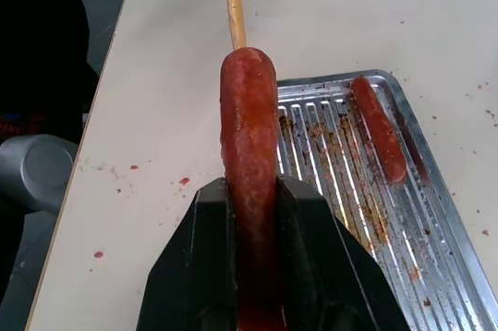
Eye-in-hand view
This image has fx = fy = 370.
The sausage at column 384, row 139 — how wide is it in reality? Around 16 mm
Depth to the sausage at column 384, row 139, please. Around 259 mm
